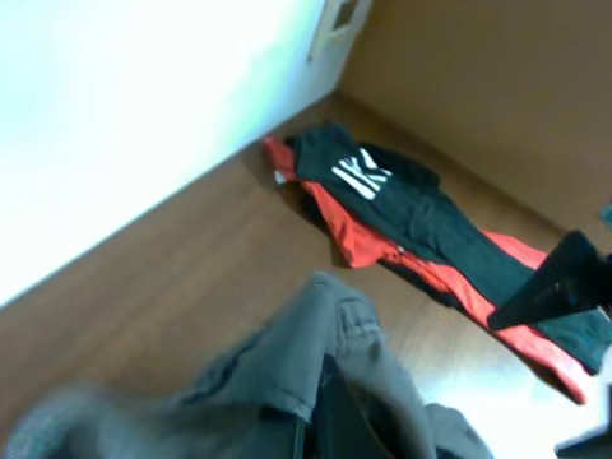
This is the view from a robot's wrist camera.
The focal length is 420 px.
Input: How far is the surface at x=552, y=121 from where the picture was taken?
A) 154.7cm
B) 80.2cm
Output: B) 80.2cm
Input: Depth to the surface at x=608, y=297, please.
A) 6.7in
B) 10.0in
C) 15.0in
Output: B) 10.0in
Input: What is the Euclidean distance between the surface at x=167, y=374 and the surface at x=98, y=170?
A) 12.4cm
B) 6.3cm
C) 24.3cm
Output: C) 24.3cm
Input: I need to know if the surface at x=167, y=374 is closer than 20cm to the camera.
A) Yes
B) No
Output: B) No
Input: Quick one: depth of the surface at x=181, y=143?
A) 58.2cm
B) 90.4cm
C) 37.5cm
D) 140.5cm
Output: A) 58.2cm
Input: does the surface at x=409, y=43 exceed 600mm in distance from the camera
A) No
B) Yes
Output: B) Yes
